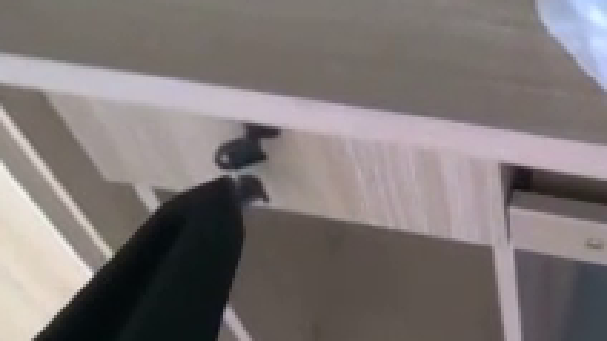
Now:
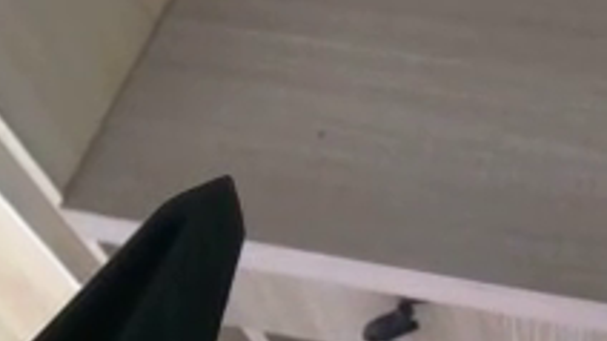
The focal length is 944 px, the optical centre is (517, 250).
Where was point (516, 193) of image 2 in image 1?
[346, 29]
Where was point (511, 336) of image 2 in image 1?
[355, 171]
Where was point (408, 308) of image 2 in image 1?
[255, 137]
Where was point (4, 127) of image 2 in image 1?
out of view
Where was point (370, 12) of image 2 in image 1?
out of view
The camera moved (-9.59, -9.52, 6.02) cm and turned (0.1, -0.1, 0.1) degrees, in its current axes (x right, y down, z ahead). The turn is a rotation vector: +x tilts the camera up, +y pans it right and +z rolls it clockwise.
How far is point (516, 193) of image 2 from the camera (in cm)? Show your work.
In image 1: (346, 29)
Lens distortion: small
Corrected for the turn = (346, 29) rotated by (-0.1, 0.1, -0.1) degrees = (347, 31)
Disparity in x = 347 - 516 = -169 px
Pixels from centre = 347 - 517 = -170 px
Depth = (focal length * move right - pixels from centre * move ahead) / disparity = (944 * (-9.59) - (-170) * 6.02) / (-169) = (-9052.96 - (-1023.4)) / (-169) = -8029.56 / (-169) = 47.5 cm
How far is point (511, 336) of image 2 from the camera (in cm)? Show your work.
In image 1: (355, 171)
Lens distortion: small
Corrected for the turn = (355, 171) rotated by (-0.1, 0.1, -0.1) degrees = (357, 173)
Disparity in y = 173 - 336 = -163 px
Pixels from centre = 173 - 250 = -77 px
Depth = (focal length * move down - pixels from centre * move ahead) / disparity = (944 * (-9.52) - (-77) * 6.02) / (-163) = (-8986.88 - (-463.54)) / (-163) = -8523.34 / (-163) = 52.3 cm
